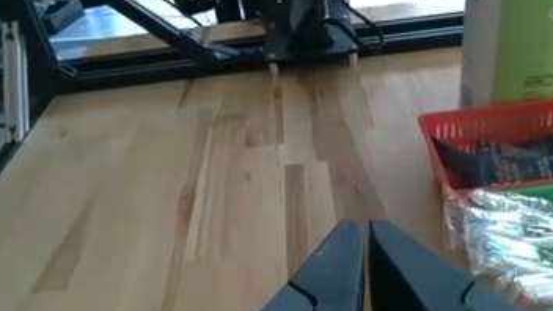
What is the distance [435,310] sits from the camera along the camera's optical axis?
0.065 metres

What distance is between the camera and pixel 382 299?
0.088 metres

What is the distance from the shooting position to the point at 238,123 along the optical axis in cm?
59.6

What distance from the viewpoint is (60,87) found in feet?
2.334

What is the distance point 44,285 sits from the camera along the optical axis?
435 millimetres

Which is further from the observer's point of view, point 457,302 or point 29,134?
point 29,134

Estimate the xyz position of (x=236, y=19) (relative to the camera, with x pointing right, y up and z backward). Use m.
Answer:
(-0.063, 0.221, -0.835)

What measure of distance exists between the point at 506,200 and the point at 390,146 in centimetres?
19.5

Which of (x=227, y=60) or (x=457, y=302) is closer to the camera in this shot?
(x=457, y=302)

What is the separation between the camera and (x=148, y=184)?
0.526 meters

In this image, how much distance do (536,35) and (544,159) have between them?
11.4 cm

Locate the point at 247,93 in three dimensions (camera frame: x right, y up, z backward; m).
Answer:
(-0.035, 0.079, -0.651)

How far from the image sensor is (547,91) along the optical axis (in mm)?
449

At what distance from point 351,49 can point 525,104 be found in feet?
0.897

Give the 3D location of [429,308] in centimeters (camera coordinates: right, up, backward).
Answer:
(2.0, -2.0, -6.5)

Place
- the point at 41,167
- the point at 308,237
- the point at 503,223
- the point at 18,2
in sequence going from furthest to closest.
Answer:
1. the point at 18,2
2. the point at 41,167
3. the point at 308,237
4. the point at 503,223

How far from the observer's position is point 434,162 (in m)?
0.414

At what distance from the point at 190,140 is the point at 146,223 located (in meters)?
0.131

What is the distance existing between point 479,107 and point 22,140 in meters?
0.520

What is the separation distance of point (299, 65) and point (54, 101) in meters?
0.329

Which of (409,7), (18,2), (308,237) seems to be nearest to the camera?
(308,237)

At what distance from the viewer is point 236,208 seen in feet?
1.564

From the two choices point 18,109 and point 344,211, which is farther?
point 18,109
